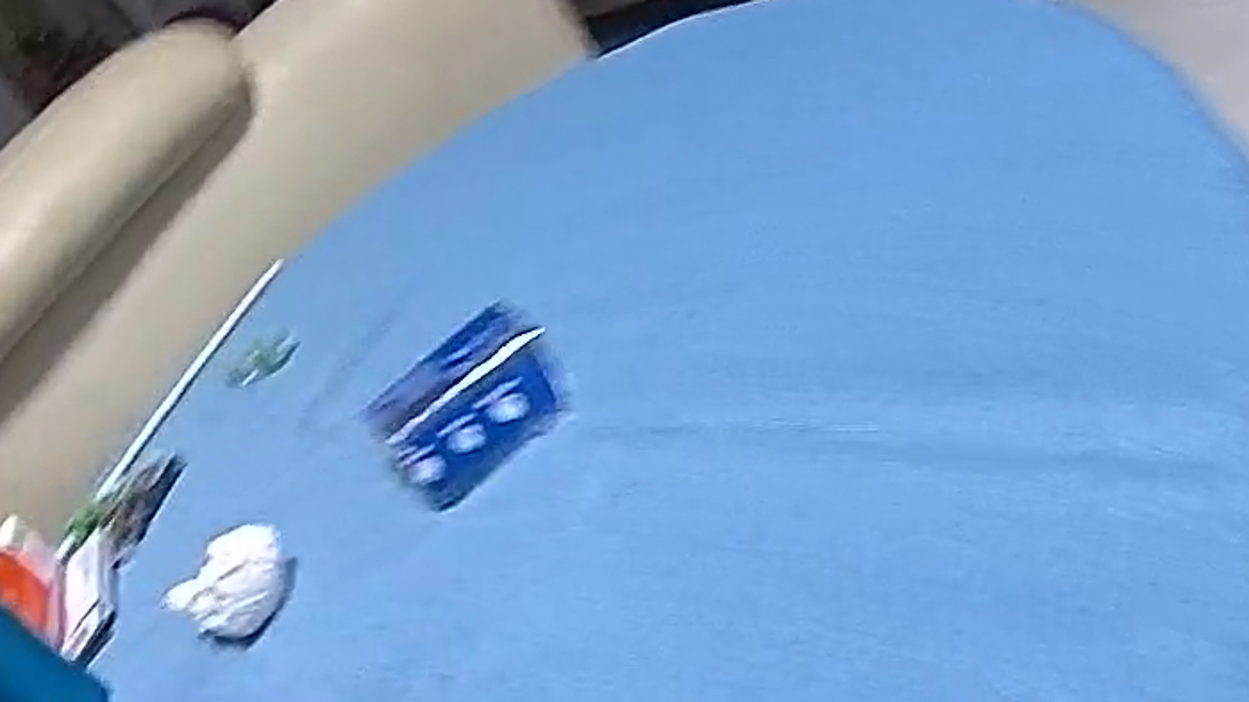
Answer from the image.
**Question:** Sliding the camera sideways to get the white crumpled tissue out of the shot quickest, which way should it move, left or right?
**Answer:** right

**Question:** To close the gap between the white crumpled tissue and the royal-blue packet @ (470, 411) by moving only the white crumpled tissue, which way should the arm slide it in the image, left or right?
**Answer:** right

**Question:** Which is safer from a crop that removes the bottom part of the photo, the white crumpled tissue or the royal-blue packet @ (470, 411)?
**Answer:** the royal-blue packet

